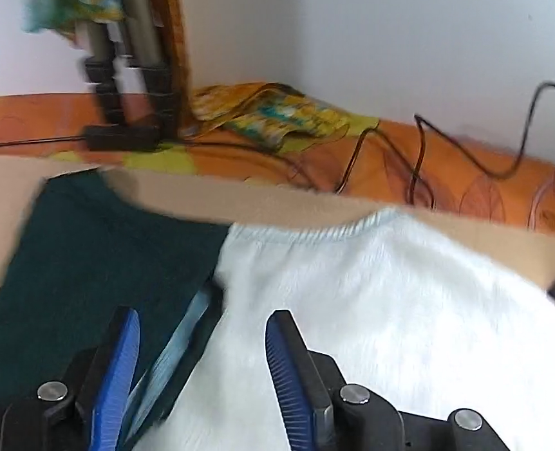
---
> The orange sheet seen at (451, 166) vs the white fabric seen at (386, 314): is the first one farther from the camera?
Yes
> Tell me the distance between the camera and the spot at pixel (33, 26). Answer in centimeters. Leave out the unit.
20.5
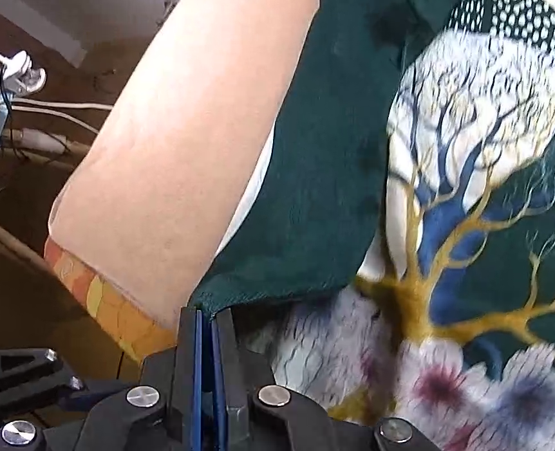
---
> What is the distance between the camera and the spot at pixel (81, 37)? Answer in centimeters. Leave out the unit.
129.8
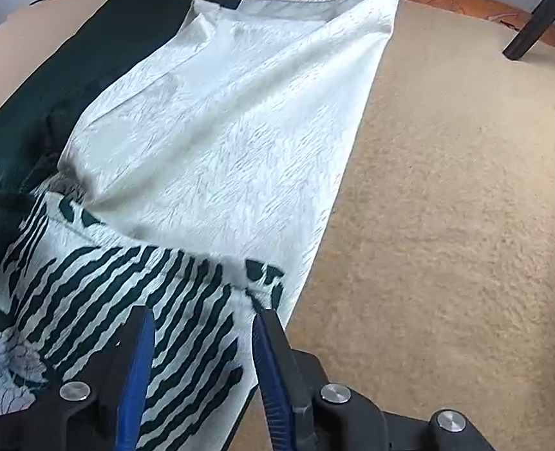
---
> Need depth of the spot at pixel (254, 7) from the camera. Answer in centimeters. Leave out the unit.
31.2
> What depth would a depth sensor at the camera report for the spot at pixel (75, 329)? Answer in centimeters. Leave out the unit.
14.2
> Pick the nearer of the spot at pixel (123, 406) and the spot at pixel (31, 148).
spot at pixel (123, 406)
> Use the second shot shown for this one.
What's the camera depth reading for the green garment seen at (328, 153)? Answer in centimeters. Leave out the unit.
23.0
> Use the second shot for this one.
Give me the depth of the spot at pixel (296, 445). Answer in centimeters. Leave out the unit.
6.7
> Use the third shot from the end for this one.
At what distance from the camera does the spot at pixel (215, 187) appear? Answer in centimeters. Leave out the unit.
28.3
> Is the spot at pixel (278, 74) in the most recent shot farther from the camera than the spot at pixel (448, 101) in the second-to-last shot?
Yes
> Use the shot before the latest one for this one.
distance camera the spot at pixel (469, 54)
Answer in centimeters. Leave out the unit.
21.2
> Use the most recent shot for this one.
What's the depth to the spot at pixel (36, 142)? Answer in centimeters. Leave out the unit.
21.9
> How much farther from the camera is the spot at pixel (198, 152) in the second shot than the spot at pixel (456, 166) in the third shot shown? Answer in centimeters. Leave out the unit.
10.4
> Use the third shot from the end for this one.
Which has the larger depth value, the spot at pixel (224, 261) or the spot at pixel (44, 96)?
spot at pixel (44, 96)
